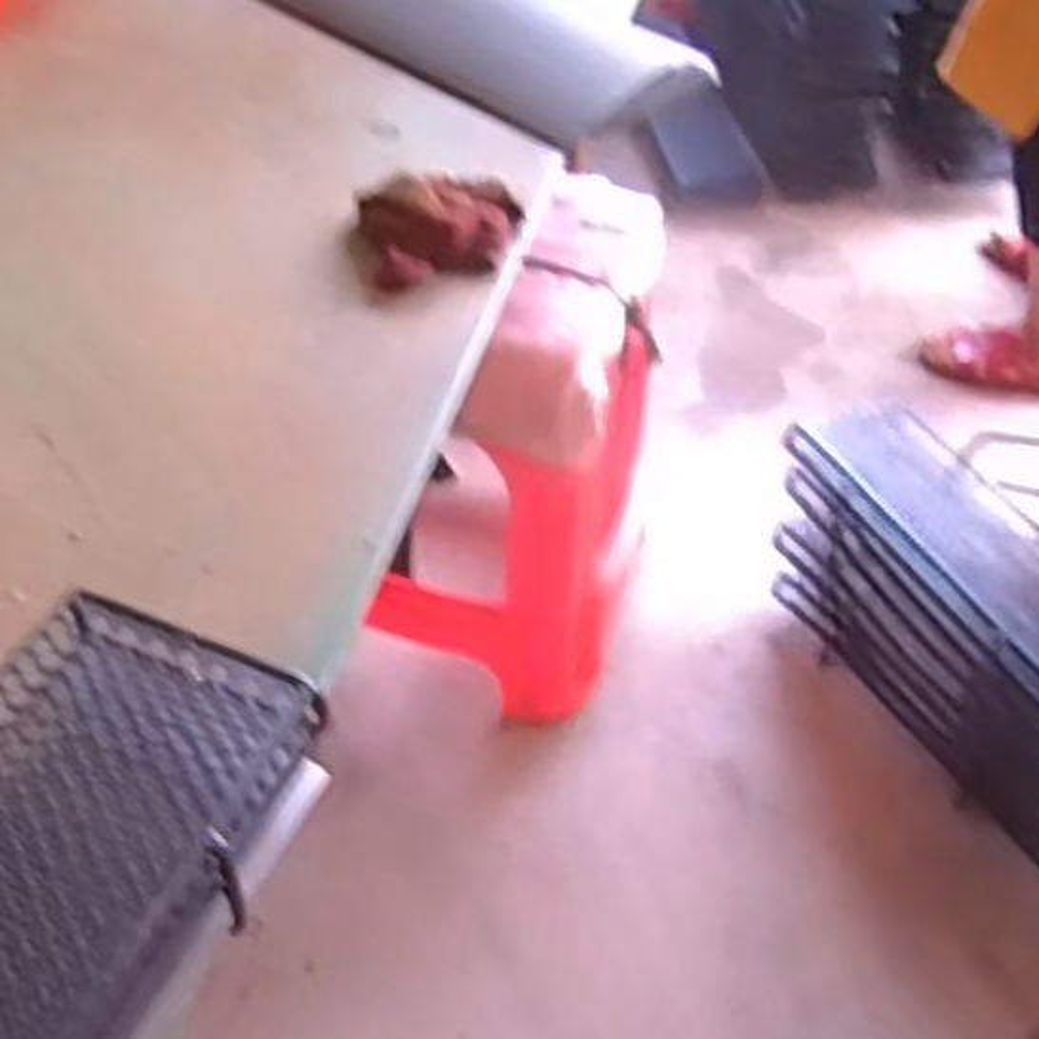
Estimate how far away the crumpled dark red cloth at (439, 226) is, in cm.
97.2
